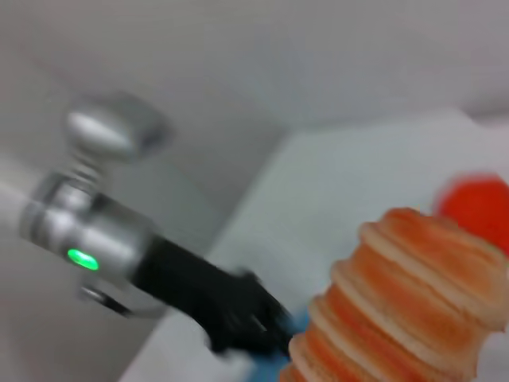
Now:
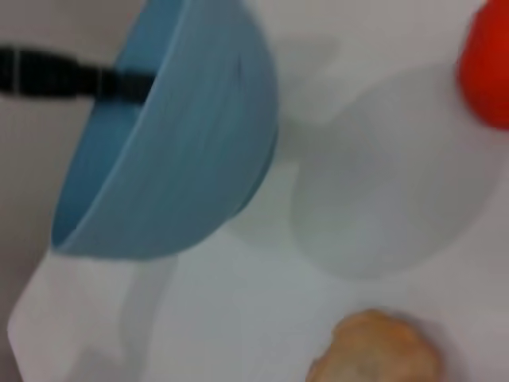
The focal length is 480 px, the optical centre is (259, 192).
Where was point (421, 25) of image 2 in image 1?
[437, 202]
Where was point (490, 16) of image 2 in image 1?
[464, 212]
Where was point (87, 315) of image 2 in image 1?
out of view
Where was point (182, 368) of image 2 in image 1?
out of view
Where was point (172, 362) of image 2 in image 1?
out of view
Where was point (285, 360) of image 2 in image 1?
out of view
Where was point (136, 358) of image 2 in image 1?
out of view
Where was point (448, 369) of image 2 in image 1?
out of view
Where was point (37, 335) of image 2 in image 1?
out of view
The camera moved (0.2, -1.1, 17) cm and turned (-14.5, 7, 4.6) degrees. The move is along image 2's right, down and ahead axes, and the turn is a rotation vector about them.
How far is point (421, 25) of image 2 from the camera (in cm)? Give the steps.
Same point in image 1: (437, 202)
Lens distortion: small
With the camera's turn undone = (437, 202) rotated by (14.5, -7, -4.6) degrees = (372, 68)
Disparity in x = 372 − 421 = -49 px
Pixels from centre = 372 − 259 = 113 px
Depth = (focal length × move right − pixels from centre × move ahead) ÷ disparity = (480 × 0.2 − 113 × 17) ÷ (-49) = (96 − 1921) ÷ (-49) = -1825 ÷ (-49) = 37.2 cm
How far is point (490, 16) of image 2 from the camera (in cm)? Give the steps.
Same point in image 1: (464, 212)
Lens distortion: small
With the camera's turn undone = (464, 212) rotated by (14.5, -7, -4.6) degrees = (398, 77)
Disparity in x = 398 − 490 = -92 px
Pixels from centre = 398 − 259 = 139 px
Depth = (focal length × move right − pixels from centre × move ahead) ÷ disparity = (480 × 0.2 − 139 × 17) ÷ (-92) = (96 − 2363) ÷ (-92) = -2267 ÷ (-92) = 24.6 cm
